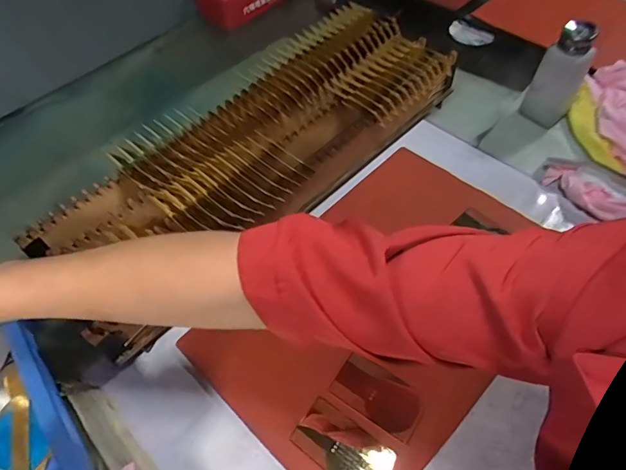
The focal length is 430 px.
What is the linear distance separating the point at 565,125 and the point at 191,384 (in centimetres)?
59.6

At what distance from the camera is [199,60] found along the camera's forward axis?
0.972 metres

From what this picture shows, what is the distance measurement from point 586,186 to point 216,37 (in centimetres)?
74.1

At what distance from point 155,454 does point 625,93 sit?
0.723 metres

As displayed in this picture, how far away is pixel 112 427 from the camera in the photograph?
42.6 centimetres

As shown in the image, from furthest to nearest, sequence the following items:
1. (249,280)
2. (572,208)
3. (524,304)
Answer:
(572,208), (249,280), (524,304)

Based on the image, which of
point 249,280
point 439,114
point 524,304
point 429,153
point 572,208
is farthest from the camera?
point 439,114

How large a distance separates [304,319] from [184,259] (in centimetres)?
8.5

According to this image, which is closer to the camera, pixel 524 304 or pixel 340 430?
pixel 524 304

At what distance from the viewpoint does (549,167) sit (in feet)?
1.872

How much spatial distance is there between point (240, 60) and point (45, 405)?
0.776 meters

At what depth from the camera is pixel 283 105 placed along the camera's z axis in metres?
0.578

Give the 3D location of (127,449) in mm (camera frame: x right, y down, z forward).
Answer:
(-177, 204, 414)

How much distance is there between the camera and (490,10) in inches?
33.02

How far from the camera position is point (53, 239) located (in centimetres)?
49.2

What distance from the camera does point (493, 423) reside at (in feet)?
1.337

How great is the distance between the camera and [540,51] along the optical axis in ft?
2.213

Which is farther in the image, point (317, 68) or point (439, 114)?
point (439, 114)

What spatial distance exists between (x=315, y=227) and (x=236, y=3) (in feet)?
2.354

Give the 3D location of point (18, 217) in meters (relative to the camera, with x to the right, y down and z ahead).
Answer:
(-0.499, -0.030, 0.738)

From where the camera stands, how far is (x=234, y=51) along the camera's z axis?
91.9 centimetres

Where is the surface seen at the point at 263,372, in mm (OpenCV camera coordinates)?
(-47, 132, 418)

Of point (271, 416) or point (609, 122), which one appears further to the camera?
point (609, 122)
